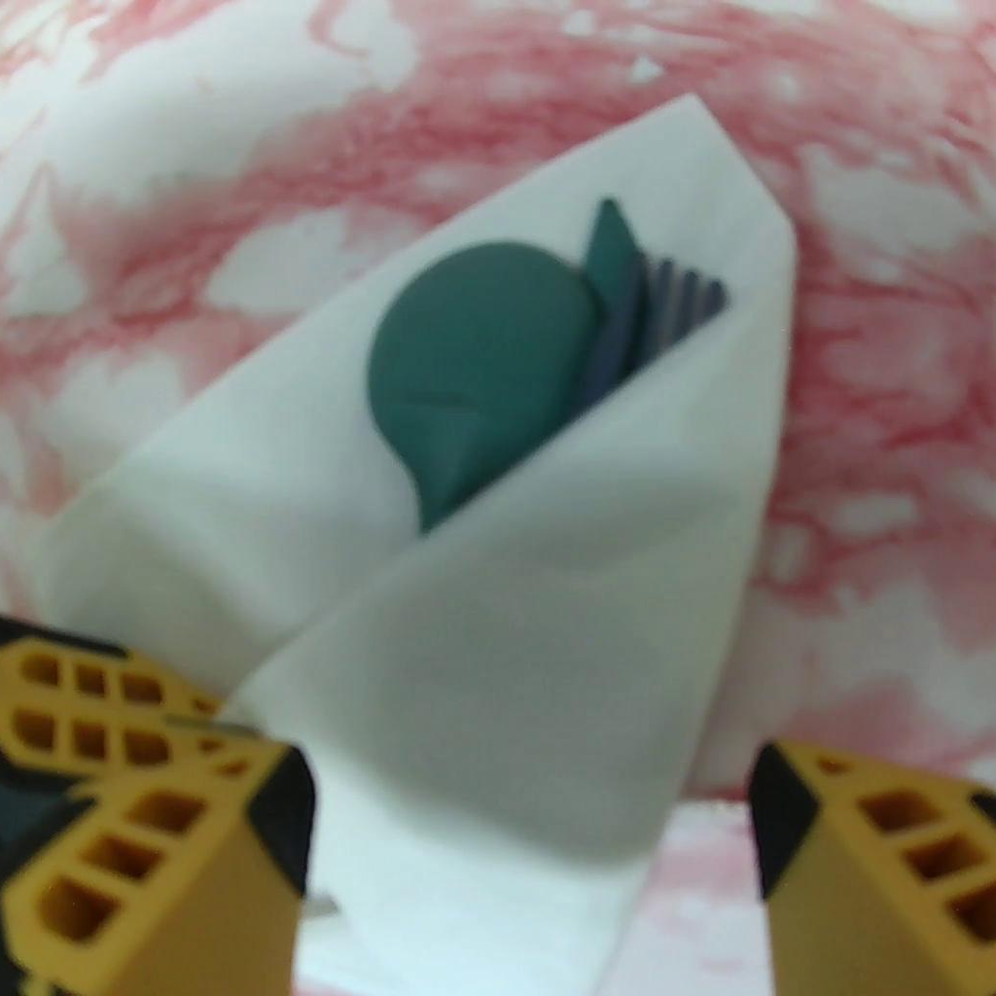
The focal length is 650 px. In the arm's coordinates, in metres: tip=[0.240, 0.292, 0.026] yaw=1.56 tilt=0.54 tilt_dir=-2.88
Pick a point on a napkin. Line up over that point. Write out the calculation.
Napkin: pixel (551, 660)
Going straight down, the gripper lands at: (561, 750)
Offset right in the picture: about -0.002 m
Offset up in the picture: about 0.018 m
Picture right, in the arm's axes = (cos(yaw), sin(yaw)) = (cos(1.56), sin(1.56)) = (0.011, 1.000)
Picture up, in the arm's axes = (-sin(yaw), cos(yaw)) = (-1.000, 0.011)
Move = offset right * picture right + offset up * picture up = -0.002 * (0.011, 1.000) + 0.018 * (-1.000, 0.011) = (-0.018, -0.002) m
Target = tip + move = (0.240, 0.292) + (-0.018, -0.002) = (0.222, 0.290) m
Length of the move = sqrt((-0.018)^2 + (-0.002)^2) = 0.018 m
Lined up before the move (within 0.02 m)? 0.018 < 0.02, so yes
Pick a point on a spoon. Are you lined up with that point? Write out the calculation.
Spoon: pixel (478, 359)
Going straight down, the gripper lands at: (561, 750)
Offset right in the picture: about -0.013 m
Offset up in the picture: about 0.068 m
Picture right, in the arm's axes = (cos(yaw), sin(yaw)) = (cos(1.56), sin(1.56)) = (0.011, 1.000)
Picture up, in the arm's axes = (-sin(yaw), cos(yaw)) = (-1.000, 0.011)
Move = offset right * picture right + offset up * picture up = -0.013 * (0.011, 1.000) + 0.068 * (-1.000, 0.011) = (-0.068, -0.012) m
Target = tip + move = (0.240, 0.292) + (-0.068, -0.012) = (0.172, 0.280) m
Length of the move = sqrt((-0.068)^2 + (-0.012)^2) = 0.069 m
Lined up (within 0.02 m)? 0.069 >= 0.02, so no
